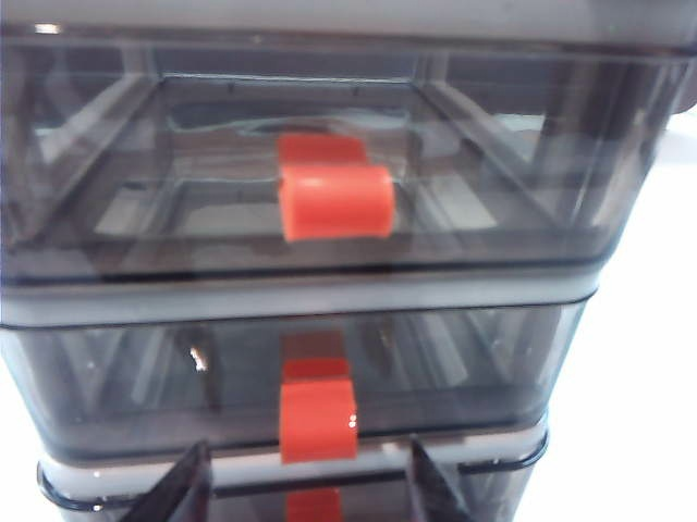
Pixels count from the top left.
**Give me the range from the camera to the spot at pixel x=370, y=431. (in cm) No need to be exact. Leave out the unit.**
11

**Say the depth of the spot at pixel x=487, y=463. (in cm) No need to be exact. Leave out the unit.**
12

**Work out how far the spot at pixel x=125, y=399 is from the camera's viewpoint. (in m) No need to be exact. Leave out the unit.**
0.10

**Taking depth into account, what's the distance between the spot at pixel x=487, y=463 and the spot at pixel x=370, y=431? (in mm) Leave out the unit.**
32

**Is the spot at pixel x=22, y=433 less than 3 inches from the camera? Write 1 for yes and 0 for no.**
0

